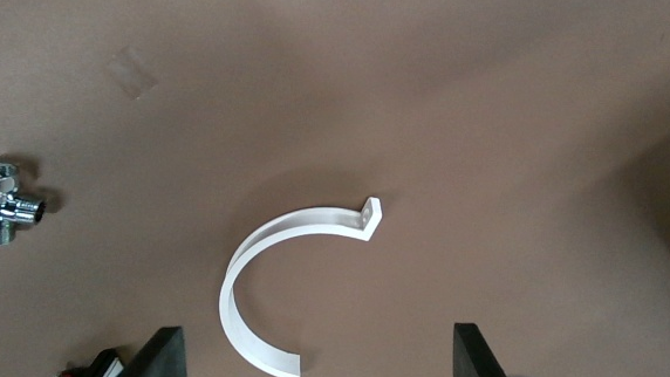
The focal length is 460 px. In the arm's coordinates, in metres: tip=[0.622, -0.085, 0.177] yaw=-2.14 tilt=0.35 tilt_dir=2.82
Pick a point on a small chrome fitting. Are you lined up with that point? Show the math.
Small chrome fitting: at (2, 203)
Where the gripper would land: (312, 145)
Gap right in the image ≈ -0.214 m
Gap up in the image ≈ -0.024 m
Image right, in the arm's axes = (cos(yaw), sin(yaw)) = (cos(-2.14), sin(-2.14)) = (-0.539, -0.842)
Image up, in the arm's axes = (-sin(yaw), cos(yaw)) = (0.842, -0.539)
Move = gap right × image right + gap up × image up = -0.214 × (-0.539, -0.842) + (-0.024) × (0.842, -0.539) = (0.095, 0.193) m
Goal = tip + move = (0.622, -0.085) + (0.095, 0.193) = (0.717, 0.108) m
Length of the move = √(0.095² + 0.193²) = 0.215 m
Lined up (within 0.02 m)? 0.215 ≥ 0.02, so no
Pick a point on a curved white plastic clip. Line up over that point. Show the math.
Curved white plastic clip: at (231, 306)
Where the gripper would land: (312, 145)
Gap right in the image ≈ -0.074 m
Gap up in the image ≈ -0.134 m
Image right, in the arm's axes = (cos(yaw), sin(yaw)) = (cos(-2.14), sin(-2.14)) = (-0.539, -0.842)
Image up, in the arm's axes = (-sin(yaw), cos(yaw)) = (0.842, -0.539)
Move = gap right × image right + gap up × image up = -0.074 × (-0.539, -0.842) + (-0.134) × (0.842, -0.539) = (-0.073, 0.135) m
Goal = tip + move = (0.622, -0.085) + (-0.073, 0.135) = (0.549, 0.050) m
Length of the move = √((-0.073)² + 0.135²) = 0.153 m
Already lined up (within 0.02 m)? 0.153 ≥ 0.02, so no
